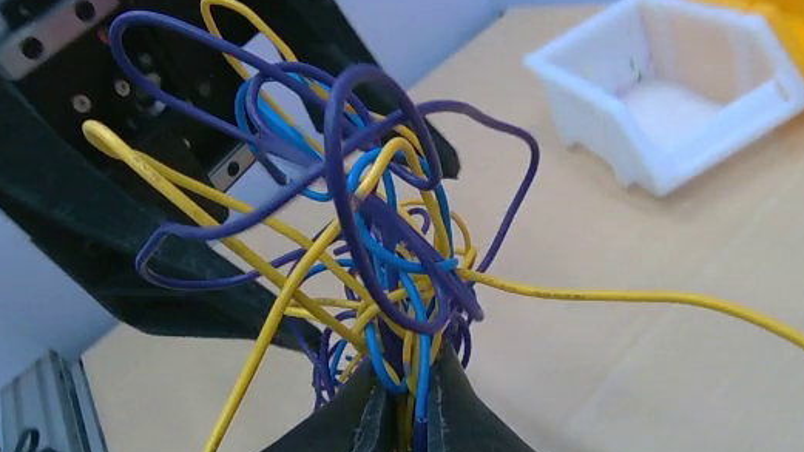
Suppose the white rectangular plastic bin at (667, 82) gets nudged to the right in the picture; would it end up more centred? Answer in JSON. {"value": "no"}
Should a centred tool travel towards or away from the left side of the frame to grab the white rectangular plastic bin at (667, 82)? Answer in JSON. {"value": "away from"}
